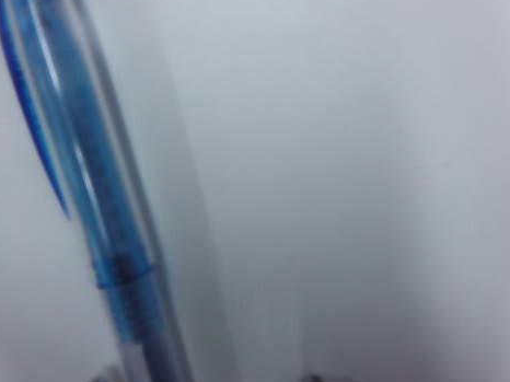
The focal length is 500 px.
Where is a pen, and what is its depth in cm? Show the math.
Position in the image: (96, 196)
Opposite edges: (64, 209), (140, 182)
Size in pixels = sqrt((140 - 64)^2 + (209 - 182)^2) = 81 px
Physical size: about 1.5 cm
Depth = focal length * physical size / size in pixels = 500 * 1.5 / 81 = 9.3 cm
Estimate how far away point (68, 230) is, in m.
0.104
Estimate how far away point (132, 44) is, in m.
0.096
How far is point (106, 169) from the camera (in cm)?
9.3
